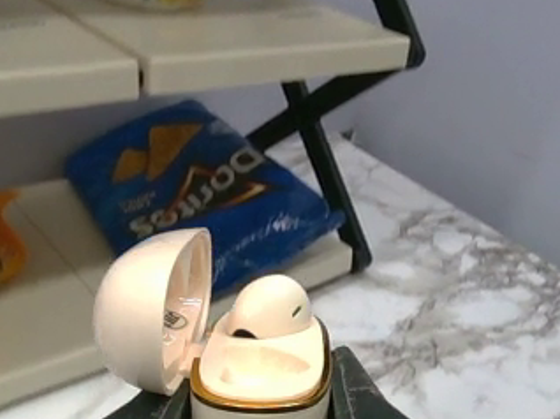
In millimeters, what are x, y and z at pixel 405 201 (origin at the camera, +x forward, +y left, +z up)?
(830, -151, 8)

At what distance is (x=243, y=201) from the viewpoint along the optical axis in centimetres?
59.3

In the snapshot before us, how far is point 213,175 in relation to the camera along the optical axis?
629mm

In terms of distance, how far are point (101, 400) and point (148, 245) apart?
0.406m

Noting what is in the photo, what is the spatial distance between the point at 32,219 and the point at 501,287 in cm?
45.9

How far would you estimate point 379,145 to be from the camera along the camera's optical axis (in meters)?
0.981

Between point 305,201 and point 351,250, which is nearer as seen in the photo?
point 305,201

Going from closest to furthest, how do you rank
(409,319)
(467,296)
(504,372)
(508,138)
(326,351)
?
(326,351)
(504,372)
(409,319)
(467,296)
(508,138)

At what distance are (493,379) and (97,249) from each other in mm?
357

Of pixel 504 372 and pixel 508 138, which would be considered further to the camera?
pixel 508 138

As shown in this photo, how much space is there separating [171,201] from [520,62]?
1.416ft

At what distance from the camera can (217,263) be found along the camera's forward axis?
0.552m

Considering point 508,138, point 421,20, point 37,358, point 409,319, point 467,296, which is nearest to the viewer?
point 37,358

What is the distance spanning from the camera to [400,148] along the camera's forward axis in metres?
0.953

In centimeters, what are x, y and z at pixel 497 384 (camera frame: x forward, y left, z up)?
(56.0, -18.2, -14.6)

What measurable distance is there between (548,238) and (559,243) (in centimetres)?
1.5

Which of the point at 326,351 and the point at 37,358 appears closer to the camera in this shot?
the point at 326,351

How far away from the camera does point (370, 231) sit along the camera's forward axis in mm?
752

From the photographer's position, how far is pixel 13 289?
1.759 feet

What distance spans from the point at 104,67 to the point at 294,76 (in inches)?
5.58

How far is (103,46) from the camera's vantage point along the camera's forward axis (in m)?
0.429

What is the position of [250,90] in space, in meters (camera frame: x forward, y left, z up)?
(0.825, 0.033, 0.137)

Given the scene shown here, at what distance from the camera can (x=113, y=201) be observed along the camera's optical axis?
640 millimetres
